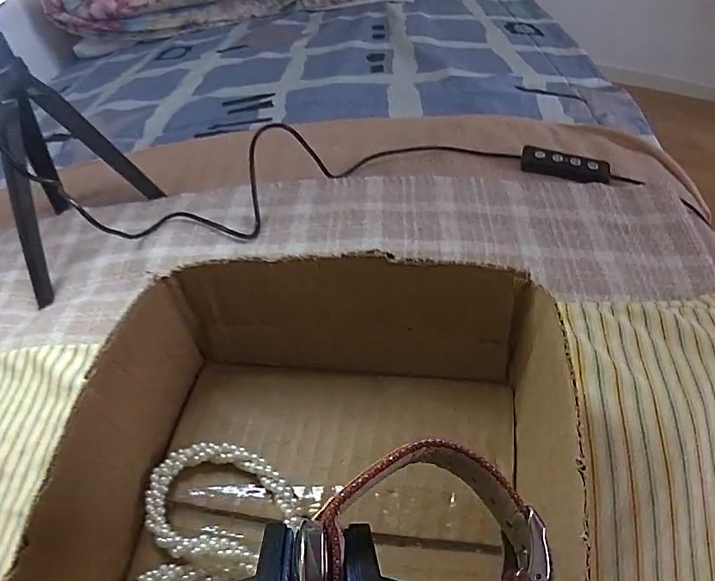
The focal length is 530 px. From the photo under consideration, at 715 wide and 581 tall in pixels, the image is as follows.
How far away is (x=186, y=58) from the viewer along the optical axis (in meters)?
0.78

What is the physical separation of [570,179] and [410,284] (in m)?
0.23

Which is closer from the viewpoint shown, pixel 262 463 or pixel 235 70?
pixel 262 463

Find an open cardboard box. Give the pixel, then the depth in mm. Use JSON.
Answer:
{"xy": [354, 314], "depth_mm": 225}

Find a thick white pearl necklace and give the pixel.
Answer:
(157,504)

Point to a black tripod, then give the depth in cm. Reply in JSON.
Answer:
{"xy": [19, 176], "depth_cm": 31.2}

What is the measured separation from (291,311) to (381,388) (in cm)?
5.3

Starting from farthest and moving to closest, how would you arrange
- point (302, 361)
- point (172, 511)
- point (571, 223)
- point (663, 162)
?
point (663, 162) → point (571, 223) → point (302, 361) → point (172, 511)

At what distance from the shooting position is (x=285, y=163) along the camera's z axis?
41.5 centimetres

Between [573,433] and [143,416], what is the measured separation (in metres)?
0.17

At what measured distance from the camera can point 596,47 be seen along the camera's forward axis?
4.351 feet

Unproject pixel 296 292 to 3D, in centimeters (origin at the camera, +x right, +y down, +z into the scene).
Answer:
(-2.6, 0.1, 22.5)

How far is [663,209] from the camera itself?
328 mm

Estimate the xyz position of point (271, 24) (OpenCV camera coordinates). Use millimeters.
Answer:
(-142, -490, 868)

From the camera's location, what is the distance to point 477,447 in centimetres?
20.7

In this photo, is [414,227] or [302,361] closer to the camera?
[302,361]

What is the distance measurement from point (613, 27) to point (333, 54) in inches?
41.73

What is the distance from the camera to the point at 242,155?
0.44m

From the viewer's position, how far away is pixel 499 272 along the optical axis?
7.83 inches

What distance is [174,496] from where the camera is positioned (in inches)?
7.92

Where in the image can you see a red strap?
[509,494]
